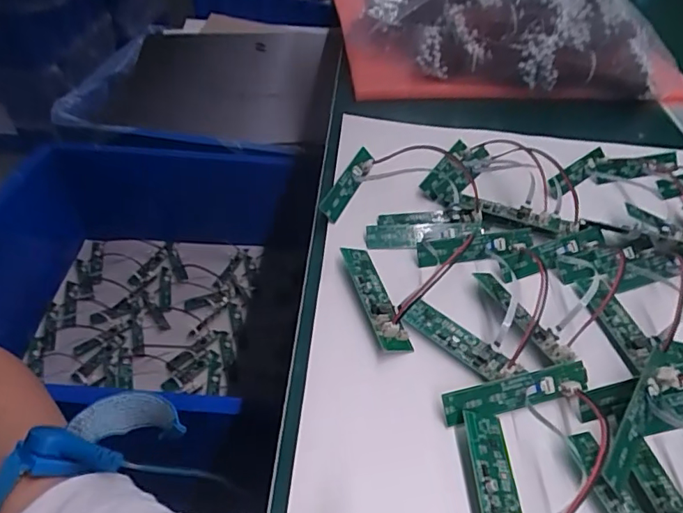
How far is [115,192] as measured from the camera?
0.82 meters

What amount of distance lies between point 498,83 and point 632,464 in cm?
41.0

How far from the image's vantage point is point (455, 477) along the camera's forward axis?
249mm

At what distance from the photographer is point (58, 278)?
0.84 meters

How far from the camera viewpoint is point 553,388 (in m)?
0.28

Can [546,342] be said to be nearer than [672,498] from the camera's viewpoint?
No

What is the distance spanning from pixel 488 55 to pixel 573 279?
11.83 inches

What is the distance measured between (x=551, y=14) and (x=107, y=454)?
0.55m

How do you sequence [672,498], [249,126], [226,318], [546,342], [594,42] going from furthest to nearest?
[249,126], [226,318], [594,42], [546,342], [672,498]

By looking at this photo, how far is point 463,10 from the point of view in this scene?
21.73 inches

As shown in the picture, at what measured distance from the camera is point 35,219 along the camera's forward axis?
820 mm

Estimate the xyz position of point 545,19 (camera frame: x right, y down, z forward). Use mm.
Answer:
(208, -241, 523)

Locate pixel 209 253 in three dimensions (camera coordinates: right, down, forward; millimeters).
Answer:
(-221, -5, 860)

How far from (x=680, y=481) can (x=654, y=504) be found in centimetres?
3.2

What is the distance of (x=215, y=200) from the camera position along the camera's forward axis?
82.4cm

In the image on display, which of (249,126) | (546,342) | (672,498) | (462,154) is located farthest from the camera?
(249,126)

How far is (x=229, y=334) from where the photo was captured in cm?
74.1

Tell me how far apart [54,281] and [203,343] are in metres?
0.32

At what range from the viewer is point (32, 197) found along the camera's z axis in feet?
2.60

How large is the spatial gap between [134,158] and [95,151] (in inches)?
2.19

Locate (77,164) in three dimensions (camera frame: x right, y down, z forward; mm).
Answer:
(-402, -140, 780)

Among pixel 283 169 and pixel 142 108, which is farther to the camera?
pixel 142 108

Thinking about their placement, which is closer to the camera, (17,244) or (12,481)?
(12,481)
